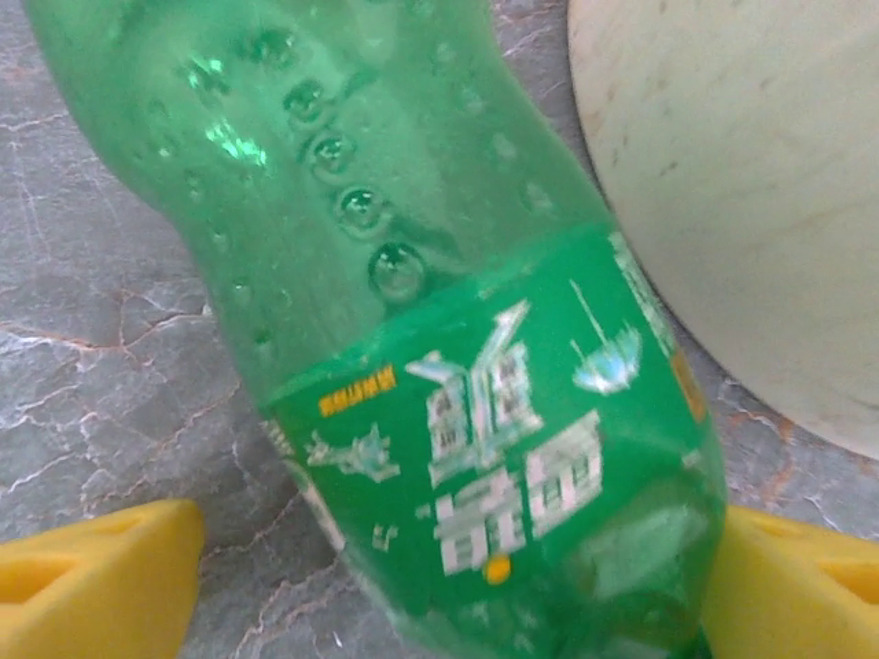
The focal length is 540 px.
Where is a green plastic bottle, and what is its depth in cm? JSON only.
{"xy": [453, 357], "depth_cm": 6.0}
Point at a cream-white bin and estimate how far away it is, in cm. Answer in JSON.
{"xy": [742, 180], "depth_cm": 9.5}
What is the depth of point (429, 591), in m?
0.064
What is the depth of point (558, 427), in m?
0.062
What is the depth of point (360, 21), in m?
0.065
